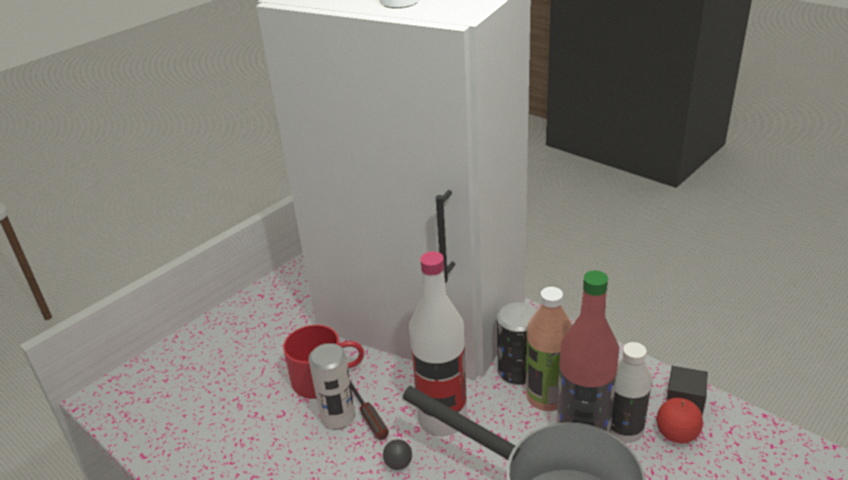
From the viewpoint of this photo, pixel 618,382 is one thousand forty-nine millimetres away.
The Euclidean distance from the block at 688,385 to pixel 846,293 measures one thousand seven hundred seventy-four millimetres.
Measured point to point, the screwdriver at 371,417 and the bottle at 631,394 are three hundred eighty-one millimetres apart.
The camera sees the screwdriver at 371,417 at a depth of one thousand one hundred forty-five millimetres.
In the real scene, the can at 332,386 and pixel 322,336 are separated by one hundred sixty-one millimetres, point to point.
The distance between the camera and the block at 688,385 comes out to one thousand one hundred sixteen millimetres.
Of the bottle at 631,394 and pixel 671,333, the one in front from the camera's view is the bottle at 631,394.
Measured from the camera, the can at 332,386 is one thousand ninety-nine millimetres away.
